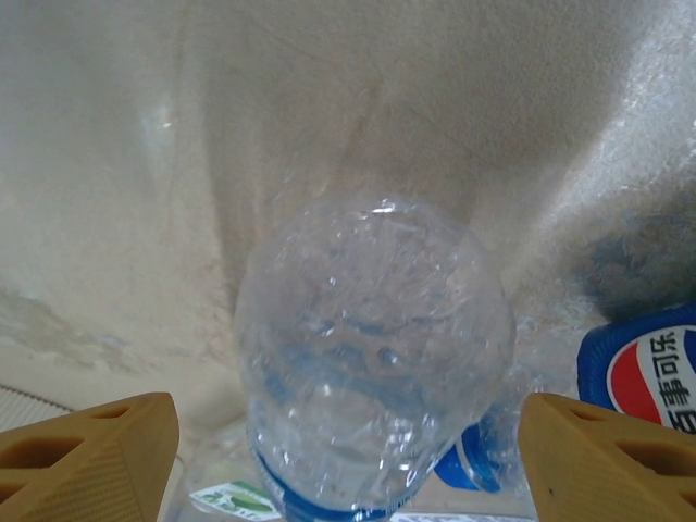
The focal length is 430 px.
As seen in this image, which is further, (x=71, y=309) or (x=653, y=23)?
(x=71, y=309)

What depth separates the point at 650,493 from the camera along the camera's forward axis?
5.6cm

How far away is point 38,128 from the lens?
0.124 m

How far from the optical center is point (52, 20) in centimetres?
9.7

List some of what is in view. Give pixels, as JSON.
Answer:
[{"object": "clear bottle", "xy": [375, 348]}]

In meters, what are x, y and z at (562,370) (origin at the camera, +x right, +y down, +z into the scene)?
(0.066, 0.034, 0.129)

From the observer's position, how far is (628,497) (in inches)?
2.37

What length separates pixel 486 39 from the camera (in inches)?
3.16

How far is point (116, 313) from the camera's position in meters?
0.203

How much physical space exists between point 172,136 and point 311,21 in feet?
0.170

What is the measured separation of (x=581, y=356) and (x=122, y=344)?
21.6cm

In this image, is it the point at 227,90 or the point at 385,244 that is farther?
the point at 385,244

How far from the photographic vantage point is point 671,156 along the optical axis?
88mm

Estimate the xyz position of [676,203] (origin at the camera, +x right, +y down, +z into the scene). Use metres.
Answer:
(0.075, -0.012, 0.096)

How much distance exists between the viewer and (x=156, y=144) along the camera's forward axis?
0.118m

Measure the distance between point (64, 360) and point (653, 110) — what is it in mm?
316

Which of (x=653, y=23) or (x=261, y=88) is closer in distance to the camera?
(x=653, y=23)

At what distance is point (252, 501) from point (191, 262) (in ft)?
0.576
